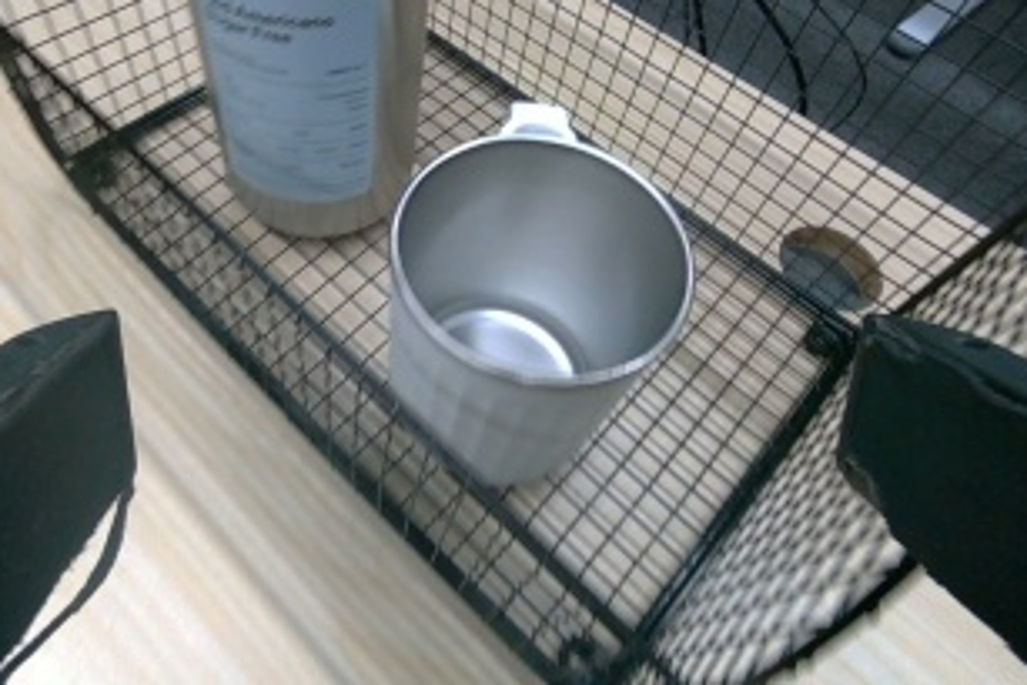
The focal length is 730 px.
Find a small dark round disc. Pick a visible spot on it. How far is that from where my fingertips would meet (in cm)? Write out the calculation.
Where the fingertips would meet: pixel (474, 326), depth ~ 11.2 cm
Small dark round disc: pixel (831, 265), depth ~ 35.3 cm
Forward = object depth - fingertip depth = 35.3 - 11.2 = 24.1 cm
Right of the fingertips ~ 19.3 cm
Down from the fingertips ~ -1.5 cm
Straight-line distance = sqrt(forward**2 + right**2 + down**2) = sqrt(24.1**2 + 19.3**2 + (-1.5)**2) = 30.9 cm
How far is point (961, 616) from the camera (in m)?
0.268
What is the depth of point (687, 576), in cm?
26.3
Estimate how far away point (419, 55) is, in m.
0.278
